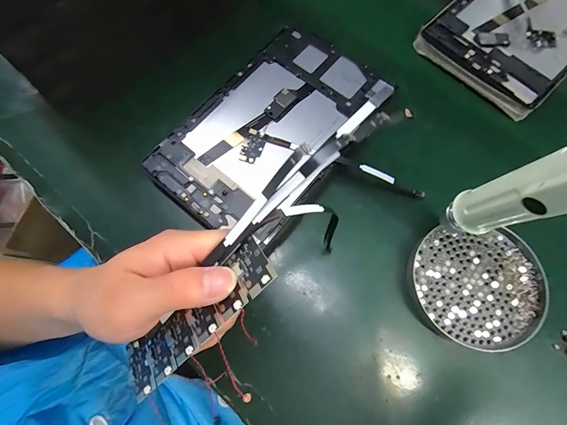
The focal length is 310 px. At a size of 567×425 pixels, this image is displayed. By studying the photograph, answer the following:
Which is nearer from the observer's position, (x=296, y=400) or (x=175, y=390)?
(x=296, y=400)

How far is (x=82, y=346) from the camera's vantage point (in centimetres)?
30.1

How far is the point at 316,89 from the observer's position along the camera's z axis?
1.088 feet

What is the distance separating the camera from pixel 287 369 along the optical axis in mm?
274

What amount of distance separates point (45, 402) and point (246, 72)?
34.3 centimetres

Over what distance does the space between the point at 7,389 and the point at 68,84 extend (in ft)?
0.941

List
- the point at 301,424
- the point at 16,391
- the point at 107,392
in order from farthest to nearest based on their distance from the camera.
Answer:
1. the point at 107,392
2. the point at 301,424
3. the point at 16,391

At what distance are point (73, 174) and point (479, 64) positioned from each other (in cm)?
47.5

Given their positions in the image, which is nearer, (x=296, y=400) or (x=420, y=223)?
(x=296, y=400)

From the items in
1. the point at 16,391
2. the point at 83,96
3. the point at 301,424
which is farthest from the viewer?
the point at 83,96

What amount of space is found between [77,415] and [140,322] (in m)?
0.169

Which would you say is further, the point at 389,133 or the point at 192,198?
the point at 389,133

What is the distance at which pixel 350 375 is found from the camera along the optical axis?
0.886 feet

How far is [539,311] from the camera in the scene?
0.879ft

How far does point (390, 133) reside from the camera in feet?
1.138

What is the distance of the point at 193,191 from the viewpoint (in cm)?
29.7

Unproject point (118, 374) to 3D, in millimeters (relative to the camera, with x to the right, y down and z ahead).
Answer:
(-173, 170, 323)

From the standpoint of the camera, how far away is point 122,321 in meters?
0.165

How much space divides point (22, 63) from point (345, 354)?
1.362 ft

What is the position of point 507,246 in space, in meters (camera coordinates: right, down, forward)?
(0.210, 0.032, 0.290)

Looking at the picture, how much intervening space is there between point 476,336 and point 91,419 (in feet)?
1.112

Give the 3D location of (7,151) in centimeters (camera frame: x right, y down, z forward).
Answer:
(-30.6, -6.8, 34.3)

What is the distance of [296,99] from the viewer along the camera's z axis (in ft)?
1.069
